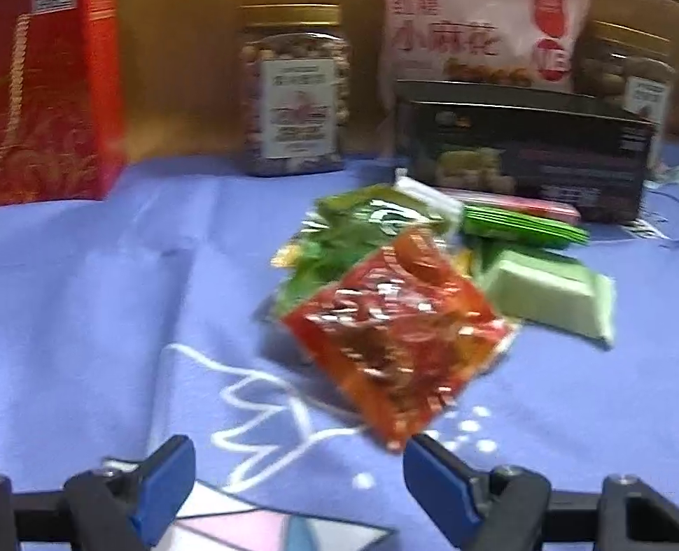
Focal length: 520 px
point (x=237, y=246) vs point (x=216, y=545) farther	Point (x=237, y=246).
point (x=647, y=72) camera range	0.455 m.
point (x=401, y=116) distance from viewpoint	0.395 m.
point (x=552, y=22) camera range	0.455 m.
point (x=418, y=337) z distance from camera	0.217 m.
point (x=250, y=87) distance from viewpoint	0.431 m.
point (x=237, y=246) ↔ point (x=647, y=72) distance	0.460 m.
